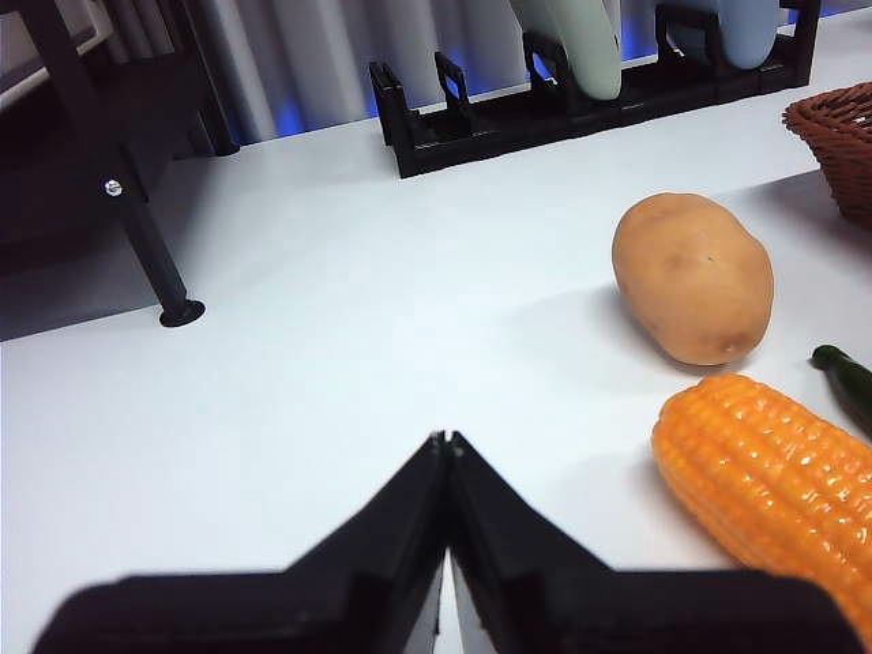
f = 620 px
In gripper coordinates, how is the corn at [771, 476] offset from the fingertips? Right: 9.7 cm, down: 3.4 cm, forward: 4.3 cm.
